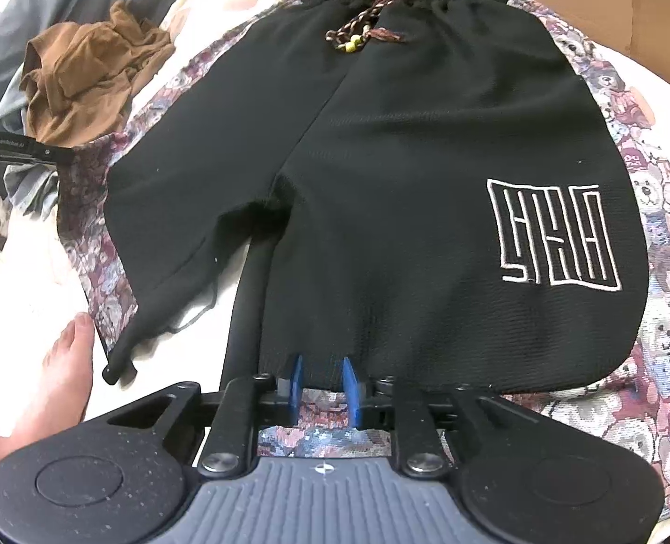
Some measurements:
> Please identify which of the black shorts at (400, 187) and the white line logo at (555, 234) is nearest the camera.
The white line logo.
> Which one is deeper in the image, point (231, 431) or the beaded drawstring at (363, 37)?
The beaded drawstring at (363, 37).
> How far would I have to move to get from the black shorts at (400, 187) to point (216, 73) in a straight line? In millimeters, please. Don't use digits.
Three hundred seventeen millimetres.
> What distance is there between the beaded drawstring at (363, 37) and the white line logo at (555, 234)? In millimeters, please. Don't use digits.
Two hundred fifty-six millimetres.
